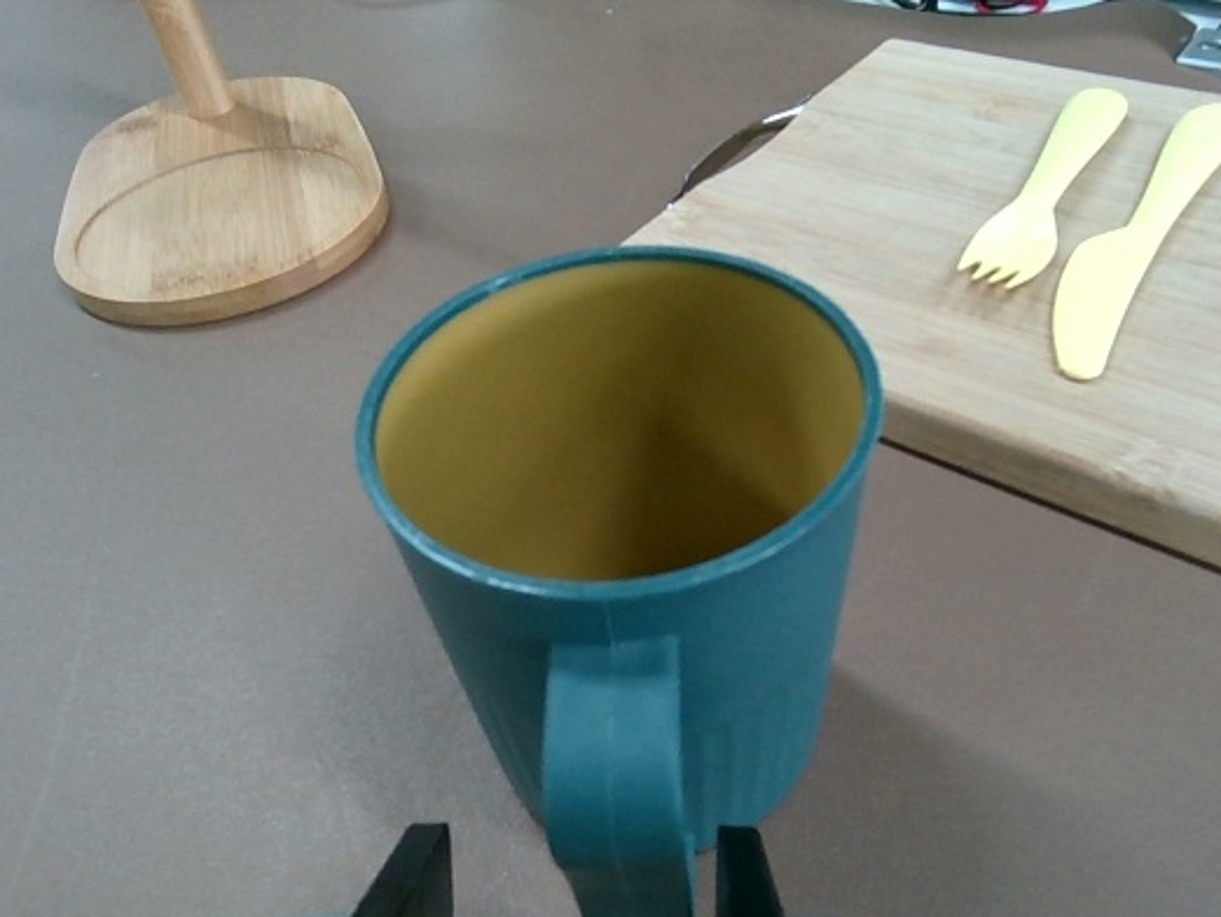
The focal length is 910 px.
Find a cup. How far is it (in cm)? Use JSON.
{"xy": [616, 447], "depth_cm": 19.4}
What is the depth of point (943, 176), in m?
0.336
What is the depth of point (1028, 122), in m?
0.358
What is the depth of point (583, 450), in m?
0.192
